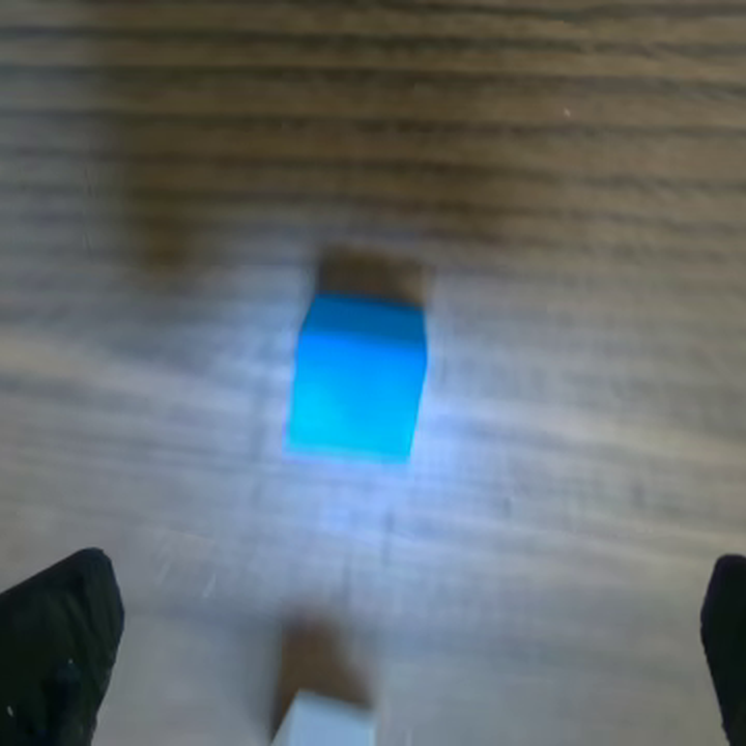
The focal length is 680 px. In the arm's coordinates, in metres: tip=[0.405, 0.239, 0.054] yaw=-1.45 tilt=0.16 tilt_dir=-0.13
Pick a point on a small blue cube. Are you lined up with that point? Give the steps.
Small blue cube: pixel (359, 374)
Going straight down, the gripper lands at: (407, 450)
Error right in the picture: about -0.010 m
Error up in the picture: about 0.015 m
Picture right, in the arm's axes = (cos(yaw), sin(yaw)) = (cos(-1.45), sin(-1.45)) = (0.121, -0.993)
Picture up, in the arm's axes = (-sin(yaw), cos(yaw)) = (0.993, 0.121)
Move = error right * picture right + error up * picture up = -0.010 * (0.121, -0.993) + 0.015 * (0.993, 0.121) = (0.014, 0.012) m
Goal = tip + move = (0.405, 0.239) + (0.014, 0.012) = (0.419, 0.251) m
Distance to move = sqrt(0.014^2 + 0.012^2) = 0.018 m
Lined up (within 0.02 m)? 0.018 < 0.02, so yes
